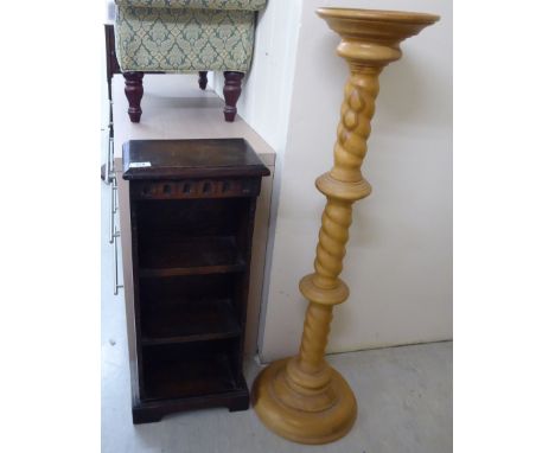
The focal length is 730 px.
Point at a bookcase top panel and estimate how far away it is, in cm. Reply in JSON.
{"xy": [190, 159], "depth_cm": 175.3}
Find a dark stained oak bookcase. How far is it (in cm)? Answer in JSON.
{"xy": [190, 272], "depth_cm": 184.3}
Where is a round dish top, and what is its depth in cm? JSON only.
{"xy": [378, 16], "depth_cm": 152.8}
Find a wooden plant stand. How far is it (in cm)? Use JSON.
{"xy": [310, 375], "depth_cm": 201.6}
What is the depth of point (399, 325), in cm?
235.4
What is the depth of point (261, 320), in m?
2.201
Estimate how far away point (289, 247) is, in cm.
204.6
